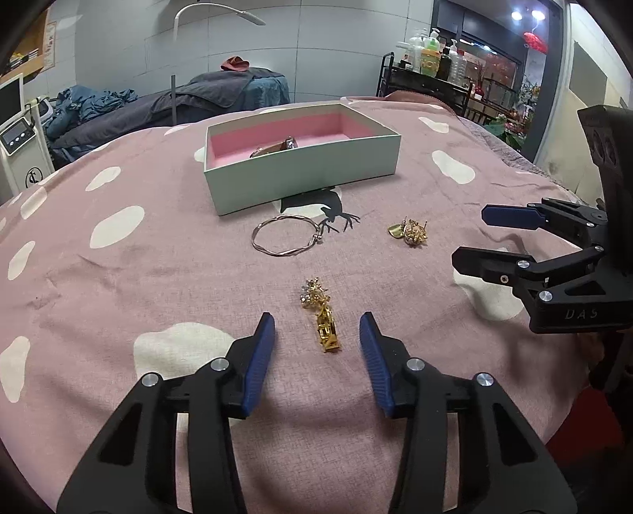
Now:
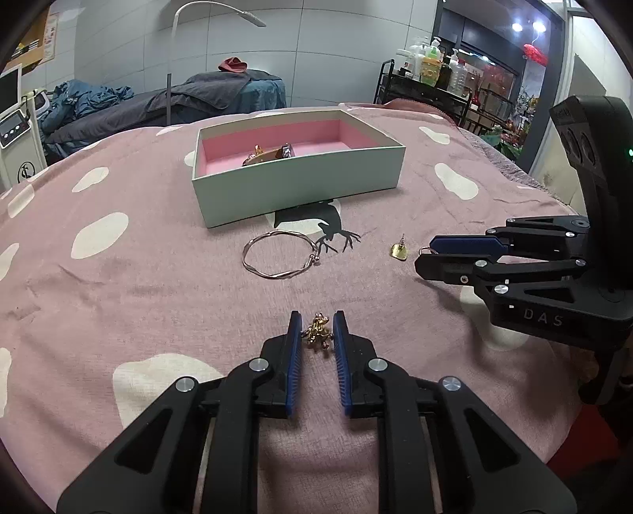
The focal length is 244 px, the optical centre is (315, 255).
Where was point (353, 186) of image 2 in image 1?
[353, 173]
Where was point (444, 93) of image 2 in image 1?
[444, 84]
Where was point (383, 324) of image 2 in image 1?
[380, 293]
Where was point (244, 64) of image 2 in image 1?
[246, 63]
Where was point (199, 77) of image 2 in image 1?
[203, 77]
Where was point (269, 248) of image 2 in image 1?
[276, 231]
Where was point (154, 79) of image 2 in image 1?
[157, 81]
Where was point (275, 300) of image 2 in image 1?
[281, 274]
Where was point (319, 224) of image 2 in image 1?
[322, 208]
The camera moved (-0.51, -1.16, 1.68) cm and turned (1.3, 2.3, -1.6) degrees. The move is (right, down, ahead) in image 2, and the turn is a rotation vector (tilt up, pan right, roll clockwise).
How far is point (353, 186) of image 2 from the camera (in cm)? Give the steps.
In image 1: (353, 173)
Lens distortion: small
Without the rotation = (353, 173) rotated by (-1.3, -2.3, 1.6) degrees = (345, 180)
Parallax in x = 345 - 353 = -8 px, too small to triangulate
Estimated depth ≈ 22.5 cm
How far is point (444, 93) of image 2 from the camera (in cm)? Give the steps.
In image 1: (444, 84)
Lens distortion: too large to triangulate
Estimated depth ≈ 70.3 cm
